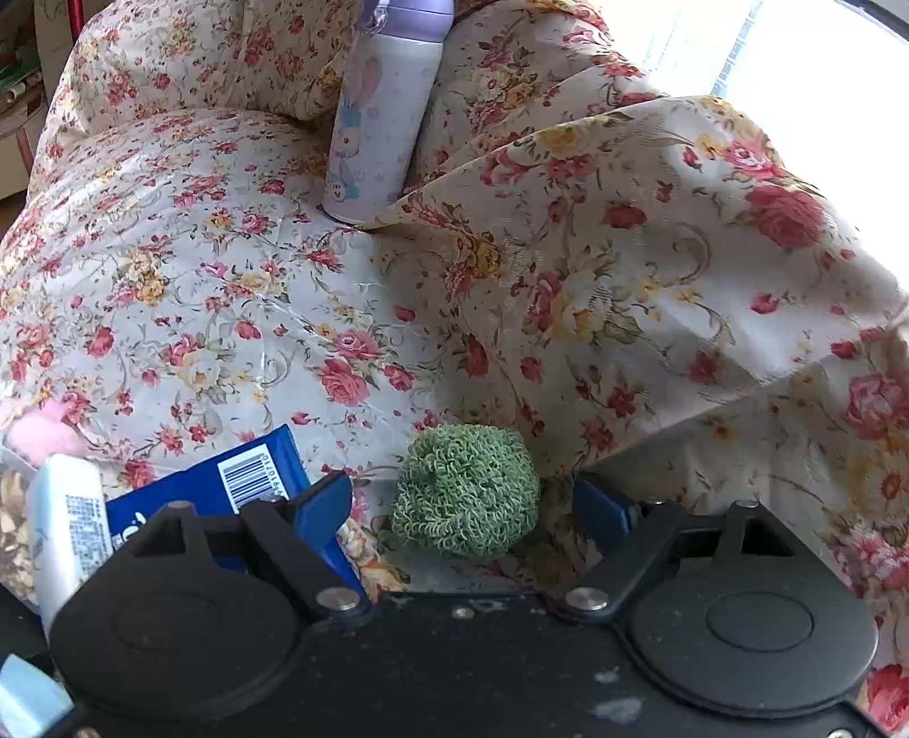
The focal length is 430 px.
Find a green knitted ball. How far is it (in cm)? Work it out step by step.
Location: (468, 485)
Opposite edges: (458, 554), (478, 425)
Apparent size = √((478 − 458)² + (554 − 425)²) = 131 px
Actual size ≈ 5.3 cm
Distance = focal length × actual size / apparent size = 430 × 5.3 / 131 = 17.4 cm
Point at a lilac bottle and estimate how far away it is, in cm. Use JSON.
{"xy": [396, 55], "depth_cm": 21.1}
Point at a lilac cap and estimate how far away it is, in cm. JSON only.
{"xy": [412, 19], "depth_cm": 19.3}
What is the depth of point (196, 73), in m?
0.392
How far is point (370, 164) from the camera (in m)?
0.274
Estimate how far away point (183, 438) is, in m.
0.195
